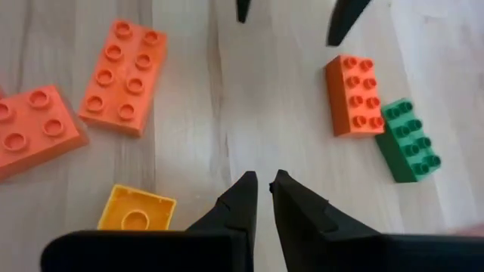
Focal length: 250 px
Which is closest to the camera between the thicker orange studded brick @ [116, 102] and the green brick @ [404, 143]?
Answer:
the thicker orange studded brick
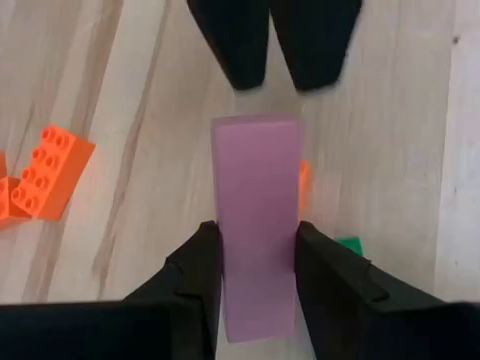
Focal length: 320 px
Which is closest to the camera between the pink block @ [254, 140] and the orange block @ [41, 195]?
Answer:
the pink block
